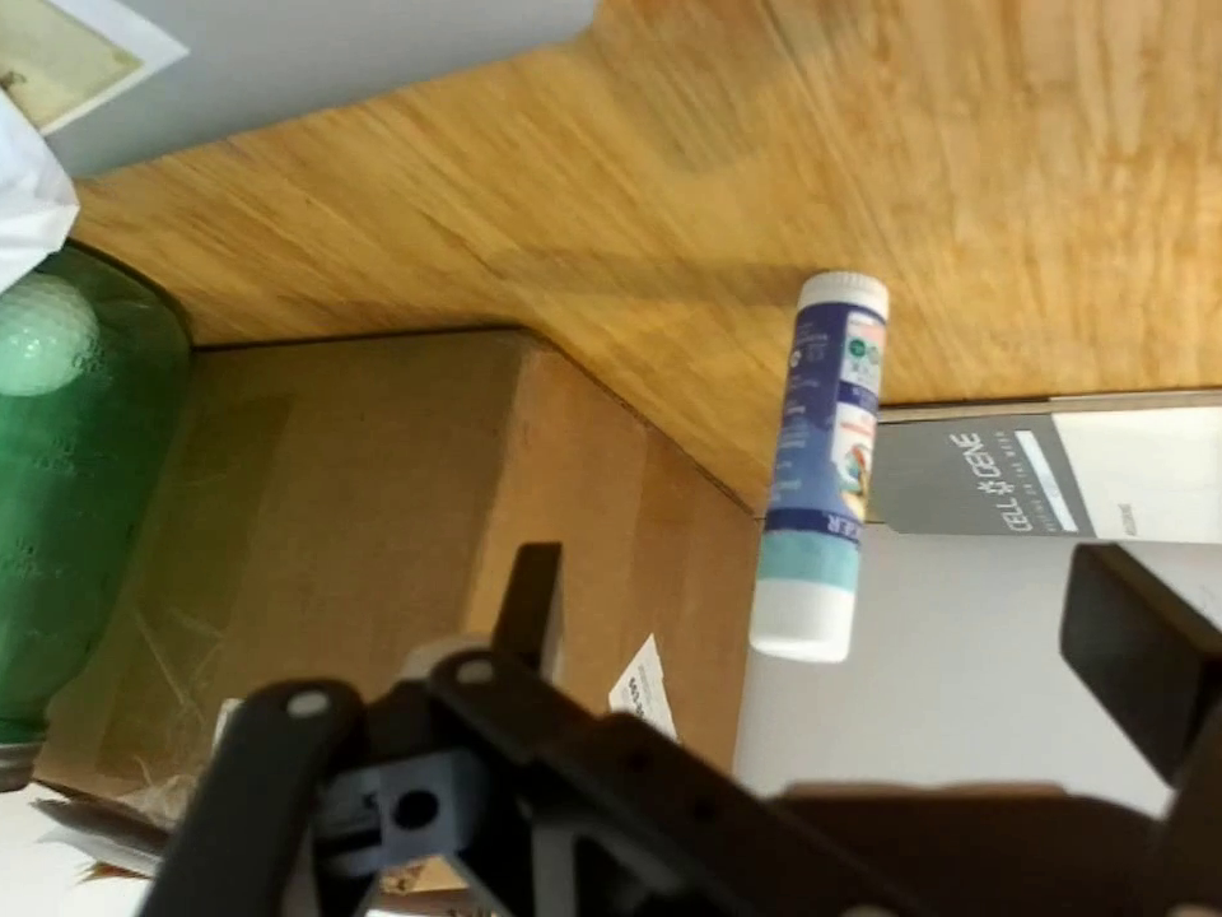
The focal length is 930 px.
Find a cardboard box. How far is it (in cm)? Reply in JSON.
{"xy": [367, 496], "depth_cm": 28.7}
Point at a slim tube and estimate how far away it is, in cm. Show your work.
Position in the image: (821, 465)
Edges: (796, 659), (845, 273)
Apparent size = √((845 - 796)² + (659 - 273)²) = 389 px
True size ≈ 9.3 cm
Depth = focal length × true size / apparent size = 930 × 9.3 / 389 = 22.2 cm
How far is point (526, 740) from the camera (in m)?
0.10
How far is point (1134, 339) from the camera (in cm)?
23.5
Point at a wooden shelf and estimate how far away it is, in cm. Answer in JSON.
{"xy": [1092, 190], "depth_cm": 18.2}
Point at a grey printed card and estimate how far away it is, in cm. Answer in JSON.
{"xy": [966, 476], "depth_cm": 33.3}
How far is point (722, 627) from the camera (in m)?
0.42
